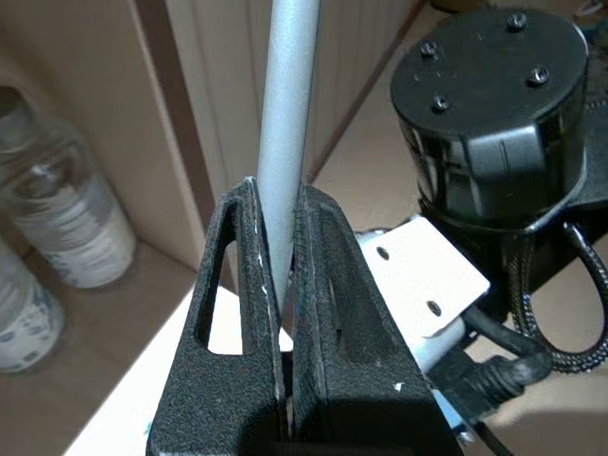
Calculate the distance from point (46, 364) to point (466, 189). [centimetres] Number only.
34.2
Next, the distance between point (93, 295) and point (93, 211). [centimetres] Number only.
10.2
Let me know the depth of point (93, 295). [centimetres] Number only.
40.7
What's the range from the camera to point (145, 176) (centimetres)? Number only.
33.2
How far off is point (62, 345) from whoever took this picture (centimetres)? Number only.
38.2
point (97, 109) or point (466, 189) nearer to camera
point (466, 189)
